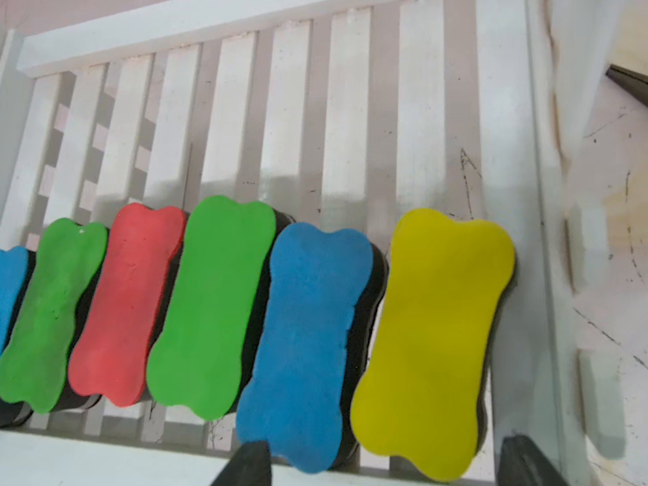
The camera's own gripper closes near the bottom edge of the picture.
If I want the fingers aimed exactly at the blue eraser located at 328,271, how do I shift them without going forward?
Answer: Left 0.02 m / up 0.01 m
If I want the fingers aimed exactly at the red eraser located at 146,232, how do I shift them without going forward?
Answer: Left 0.09 m / up 0.00 m
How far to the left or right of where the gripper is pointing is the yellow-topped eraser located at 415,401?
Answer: Right 0.01 m
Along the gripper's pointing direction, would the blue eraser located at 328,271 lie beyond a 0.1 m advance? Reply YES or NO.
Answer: NO
